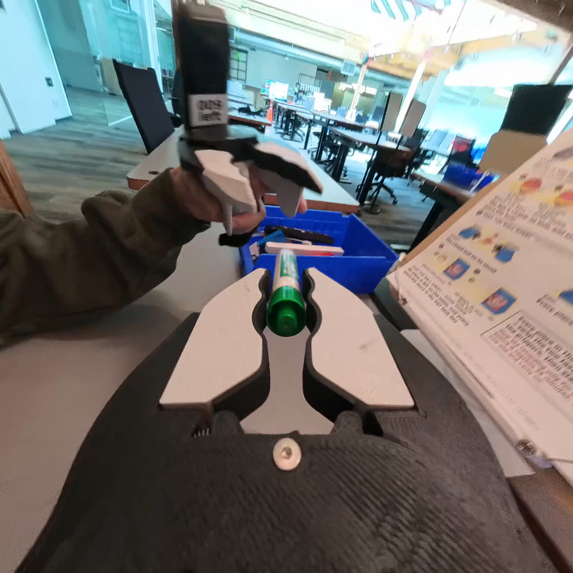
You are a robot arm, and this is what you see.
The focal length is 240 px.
the green-capped marker located at (285, 297) depth value = 0.107 m
depth at the spot at (514, 440) = 0.220 m
the blue bin located at (366, 248) distance from viewpoint = 0.564 m
